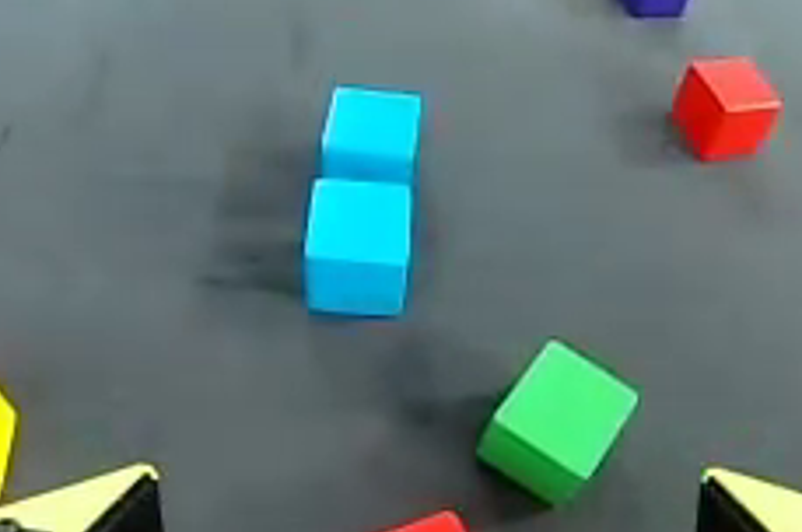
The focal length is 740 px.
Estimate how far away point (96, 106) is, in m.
0.28
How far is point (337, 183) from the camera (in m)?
0.22
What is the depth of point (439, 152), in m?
0.28
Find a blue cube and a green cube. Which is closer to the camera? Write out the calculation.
Blue cube: pixel (358, 222), depth ≈ 21.7 cm
Green cube: pixel (569, 407), depth ≈ 18.6 cm
Depths: 18.6 < 21.7
Answer: green cube
